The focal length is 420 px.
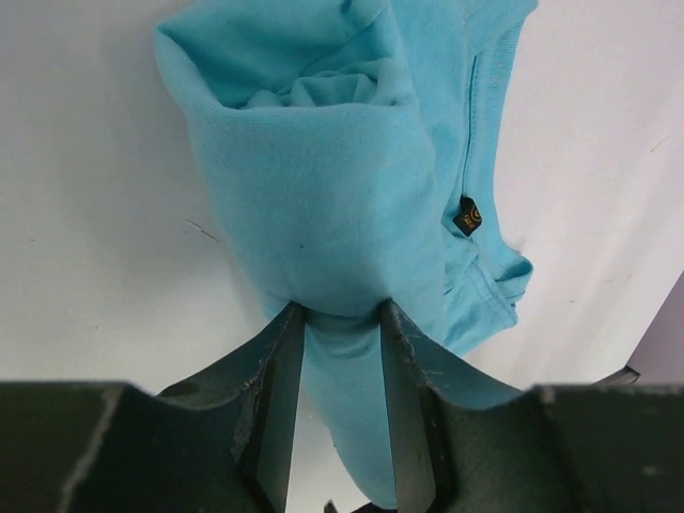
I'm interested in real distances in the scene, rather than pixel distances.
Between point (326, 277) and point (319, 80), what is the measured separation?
5.9 centimetres

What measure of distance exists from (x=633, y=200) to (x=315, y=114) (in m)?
0.334

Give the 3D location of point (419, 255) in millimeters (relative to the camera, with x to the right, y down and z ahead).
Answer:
(28, 1, 148)

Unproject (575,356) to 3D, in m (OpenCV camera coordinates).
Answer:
(0.249, 0.111, 0.438)

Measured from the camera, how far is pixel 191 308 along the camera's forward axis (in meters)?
0.160

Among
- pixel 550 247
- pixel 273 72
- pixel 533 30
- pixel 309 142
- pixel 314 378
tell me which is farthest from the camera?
pixel 550 247

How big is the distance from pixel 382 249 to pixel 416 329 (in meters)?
0.029

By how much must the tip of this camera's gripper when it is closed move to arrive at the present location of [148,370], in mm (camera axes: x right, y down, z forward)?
(-73, 28, 11)

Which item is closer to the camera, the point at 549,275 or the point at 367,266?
the point at 367,266

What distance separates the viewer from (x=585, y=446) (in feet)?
0.102

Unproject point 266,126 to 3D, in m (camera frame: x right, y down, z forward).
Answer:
(-0.018, -0.031, 0.103)

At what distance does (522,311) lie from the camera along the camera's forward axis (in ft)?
1.043

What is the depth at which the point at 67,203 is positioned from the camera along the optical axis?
12.4 centimetres

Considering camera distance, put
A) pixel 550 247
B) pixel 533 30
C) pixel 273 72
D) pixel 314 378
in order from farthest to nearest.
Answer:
pixel 550 247 → pixel 533 30 → pixel 314 378 → pixel 273 72

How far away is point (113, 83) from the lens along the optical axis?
0.117 metres

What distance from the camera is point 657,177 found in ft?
1.109

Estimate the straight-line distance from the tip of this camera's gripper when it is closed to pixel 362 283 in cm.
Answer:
2.0

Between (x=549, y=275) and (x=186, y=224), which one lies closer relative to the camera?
(x=186, y=224)

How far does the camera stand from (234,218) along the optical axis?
0.393ft

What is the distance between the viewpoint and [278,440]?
100 mm

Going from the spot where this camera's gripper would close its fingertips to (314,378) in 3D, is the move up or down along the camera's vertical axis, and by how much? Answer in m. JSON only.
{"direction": "down", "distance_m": 0.030}

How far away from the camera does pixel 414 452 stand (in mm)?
83

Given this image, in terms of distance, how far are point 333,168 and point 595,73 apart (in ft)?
0.666

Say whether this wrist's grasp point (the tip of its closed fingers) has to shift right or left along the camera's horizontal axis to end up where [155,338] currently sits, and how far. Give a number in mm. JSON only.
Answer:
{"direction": "left", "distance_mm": 68}

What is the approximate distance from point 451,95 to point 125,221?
0.425 ft

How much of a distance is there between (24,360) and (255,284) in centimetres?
7.9

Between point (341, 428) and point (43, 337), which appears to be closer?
point (43, 337)
